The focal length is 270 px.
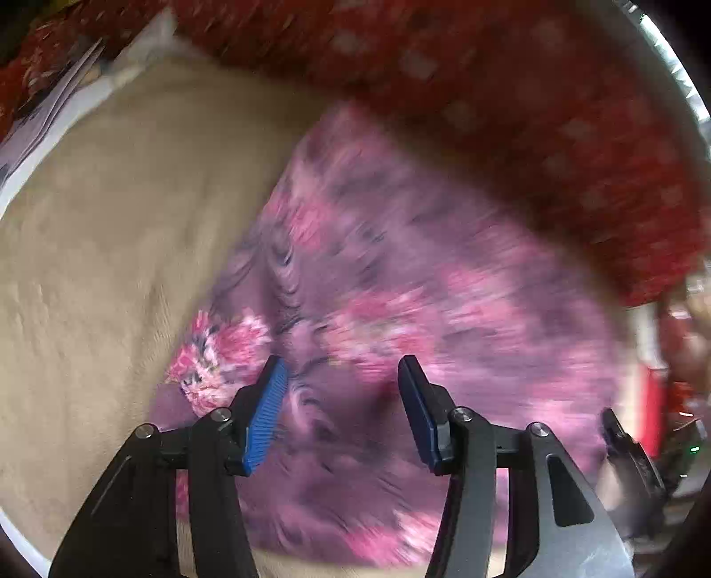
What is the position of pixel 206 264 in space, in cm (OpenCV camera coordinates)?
(-7.3, -1.4, 13.1)

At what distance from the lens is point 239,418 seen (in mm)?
75

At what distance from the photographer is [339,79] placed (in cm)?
24.5

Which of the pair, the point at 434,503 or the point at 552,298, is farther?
the point at 552,298

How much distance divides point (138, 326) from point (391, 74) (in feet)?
1.04

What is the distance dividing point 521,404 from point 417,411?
3.96 inches

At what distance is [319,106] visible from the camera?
20.4cm

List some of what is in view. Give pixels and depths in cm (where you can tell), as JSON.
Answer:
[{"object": "purple floral garment", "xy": [400, 276]}, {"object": "beige blanket", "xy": [111, 245], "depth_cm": 11.7}]

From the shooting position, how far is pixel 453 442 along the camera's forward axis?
6.7 centimetres

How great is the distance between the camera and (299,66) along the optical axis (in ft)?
0.77

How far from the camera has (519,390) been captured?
0.14 m

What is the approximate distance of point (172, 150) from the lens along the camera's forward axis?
150 mm

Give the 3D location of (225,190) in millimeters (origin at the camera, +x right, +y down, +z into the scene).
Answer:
(-74, -61, 149)

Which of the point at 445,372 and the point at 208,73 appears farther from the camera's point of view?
the point at 208,73

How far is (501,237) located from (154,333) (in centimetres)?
23.0

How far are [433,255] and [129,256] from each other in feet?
0.58

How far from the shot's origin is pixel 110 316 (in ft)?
0.34

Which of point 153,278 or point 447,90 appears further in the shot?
point 447,90
